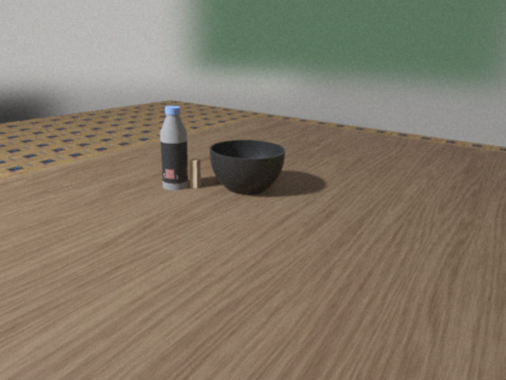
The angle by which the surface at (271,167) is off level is 83°.
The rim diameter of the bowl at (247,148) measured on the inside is 155 mm.
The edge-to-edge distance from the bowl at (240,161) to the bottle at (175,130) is 47 mm.
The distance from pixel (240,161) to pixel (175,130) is 153 mm.
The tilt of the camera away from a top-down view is 70°.
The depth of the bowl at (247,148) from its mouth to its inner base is 84 mm.
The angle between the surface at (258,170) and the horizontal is 82°.
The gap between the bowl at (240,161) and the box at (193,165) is 22 mm.
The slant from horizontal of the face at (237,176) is 74°.
